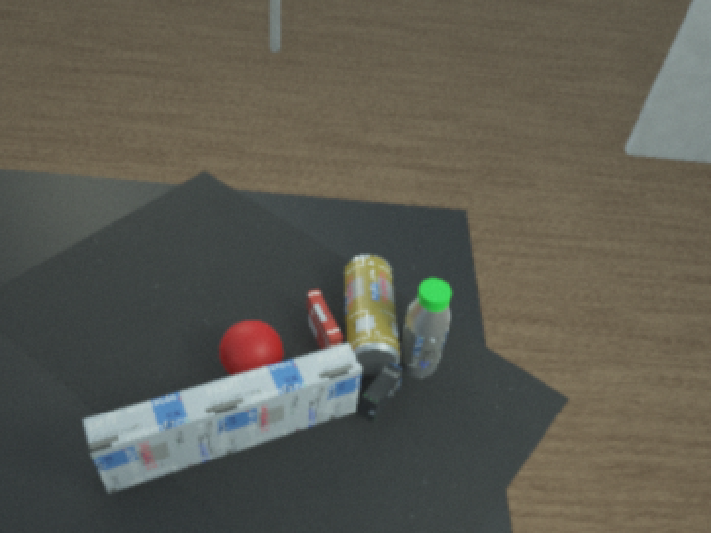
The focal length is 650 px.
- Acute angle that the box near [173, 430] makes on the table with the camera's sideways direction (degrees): 24
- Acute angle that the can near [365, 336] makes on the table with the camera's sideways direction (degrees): 88
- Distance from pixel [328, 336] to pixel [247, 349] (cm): 9
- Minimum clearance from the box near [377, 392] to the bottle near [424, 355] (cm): 2
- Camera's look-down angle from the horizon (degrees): 44
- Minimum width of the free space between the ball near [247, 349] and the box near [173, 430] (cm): 2
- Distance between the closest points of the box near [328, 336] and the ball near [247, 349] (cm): 5
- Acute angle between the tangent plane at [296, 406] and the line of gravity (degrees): 0
